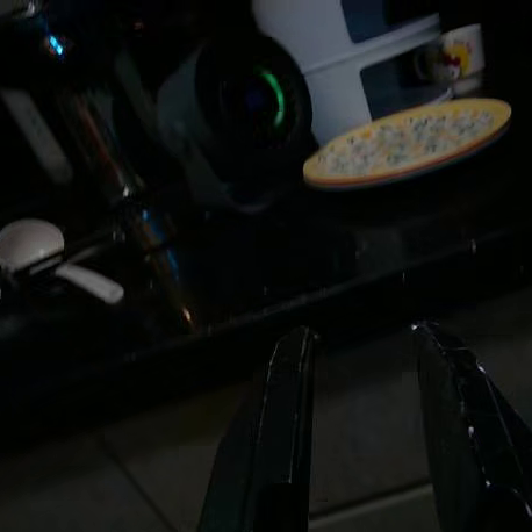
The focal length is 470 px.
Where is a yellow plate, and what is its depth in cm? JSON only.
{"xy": [405, 144], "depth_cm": 50.3}
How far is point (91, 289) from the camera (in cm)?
43.7
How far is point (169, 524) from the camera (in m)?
0.42
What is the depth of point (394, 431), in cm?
40.1
